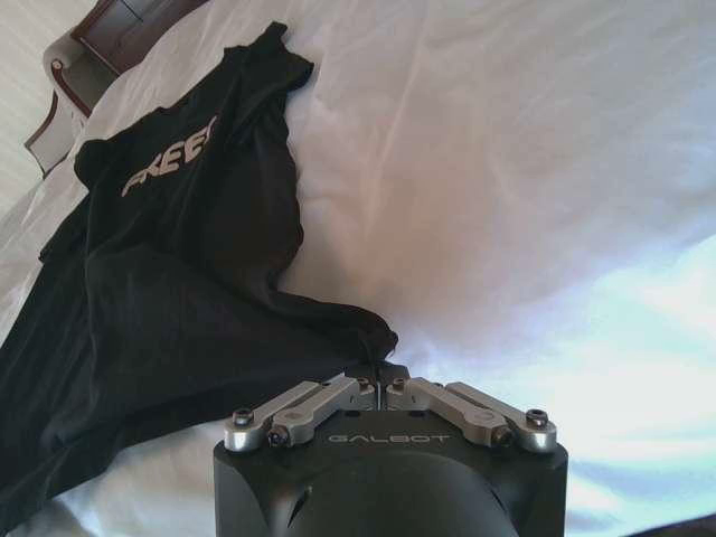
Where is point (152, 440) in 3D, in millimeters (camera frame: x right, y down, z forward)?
(-133, 111, 289)

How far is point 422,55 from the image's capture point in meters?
0.339

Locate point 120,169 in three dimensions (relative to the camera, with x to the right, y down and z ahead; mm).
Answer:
(-354, -157, 663)

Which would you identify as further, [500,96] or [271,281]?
[271,281]

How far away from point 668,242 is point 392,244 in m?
0.136

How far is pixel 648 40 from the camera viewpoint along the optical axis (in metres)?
0.214

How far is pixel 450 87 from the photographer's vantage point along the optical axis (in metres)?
0.295

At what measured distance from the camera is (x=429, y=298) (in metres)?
0.235

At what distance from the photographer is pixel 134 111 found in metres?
0.959

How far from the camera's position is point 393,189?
284mm

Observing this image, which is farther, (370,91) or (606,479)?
(370,91)

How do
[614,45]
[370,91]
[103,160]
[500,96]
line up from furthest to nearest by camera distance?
[103,160] > [370,91] > [500,96] > [614,45]

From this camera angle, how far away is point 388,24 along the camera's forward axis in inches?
15.83

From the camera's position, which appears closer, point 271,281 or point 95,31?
point 271,281

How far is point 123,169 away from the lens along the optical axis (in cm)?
66.0

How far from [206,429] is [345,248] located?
0.470 ft

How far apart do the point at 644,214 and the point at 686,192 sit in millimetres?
16

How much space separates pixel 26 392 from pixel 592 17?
0.577 metres

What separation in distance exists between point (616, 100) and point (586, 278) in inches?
3.58

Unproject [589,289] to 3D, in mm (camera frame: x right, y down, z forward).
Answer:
(104, 7, 191)

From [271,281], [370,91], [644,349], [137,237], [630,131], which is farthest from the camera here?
[137,237]

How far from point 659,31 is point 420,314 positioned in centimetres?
18.2

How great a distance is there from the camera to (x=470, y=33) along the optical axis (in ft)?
1.033
